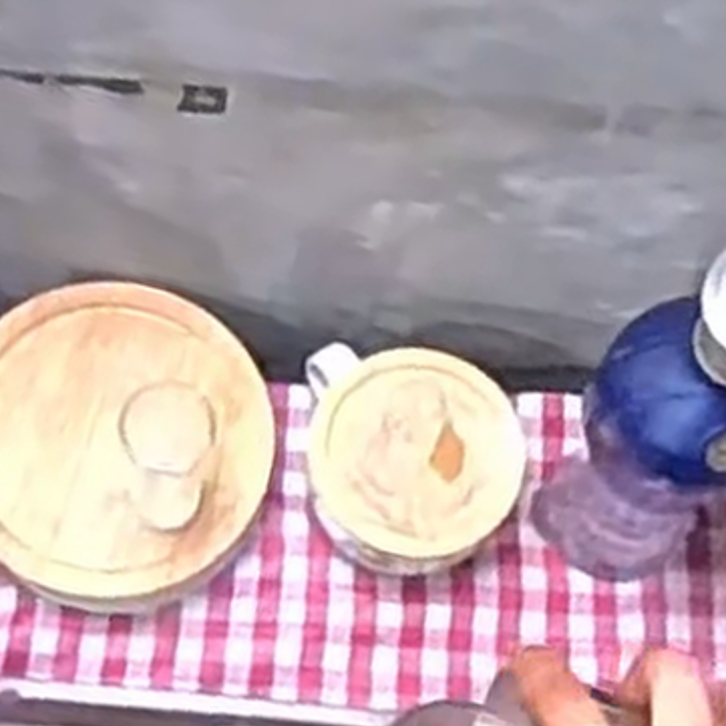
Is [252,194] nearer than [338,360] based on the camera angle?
Yes

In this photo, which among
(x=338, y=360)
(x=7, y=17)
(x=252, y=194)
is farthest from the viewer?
(x=338, y=360)

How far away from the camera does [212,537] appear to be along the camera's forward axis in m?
0.742

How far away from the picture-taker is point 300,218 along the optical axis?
2.307 ft

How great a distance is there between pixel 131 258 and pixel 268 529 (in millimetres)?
148

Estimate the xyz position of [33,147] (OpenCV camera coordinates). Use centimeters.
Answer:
(-13.9, -9.1, 66.8)

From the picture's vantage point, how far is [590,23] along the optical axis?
1.887ft

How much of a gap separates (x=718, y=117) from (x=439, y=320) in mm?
201

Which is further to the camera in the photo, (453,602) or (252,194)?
(453,602)

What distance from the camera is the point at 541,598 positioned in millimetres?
783

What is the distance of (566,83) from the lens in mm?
611

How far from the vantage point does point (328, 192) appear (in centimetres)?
68.7

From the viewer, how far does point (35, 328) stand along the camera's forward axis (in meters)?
0.751

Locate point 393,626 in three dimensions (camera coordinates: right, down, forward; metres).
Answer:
(0.015, 0.128, 0.771)

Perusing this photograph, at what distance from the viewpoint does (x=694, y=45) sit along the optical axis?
1.917 feet

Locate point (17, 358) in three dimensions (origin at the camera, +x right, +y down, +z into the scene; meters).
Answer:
(-0.164, -0.002, 0.746)

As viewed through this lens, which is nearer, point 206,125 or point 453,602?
point 206,125

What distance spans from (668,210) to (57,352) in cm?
28.8

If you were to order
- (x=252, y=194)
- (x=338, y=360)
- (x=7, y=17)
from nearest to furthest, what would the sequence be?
1. (x=7, y=17)
2. (x=252, y=194)
3. (x=338, y=360)

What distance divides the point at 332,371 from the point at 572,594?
0.532 feet

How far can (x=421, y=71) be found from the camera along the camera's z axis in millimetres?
603

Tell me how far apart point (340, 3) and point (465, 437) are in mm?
240
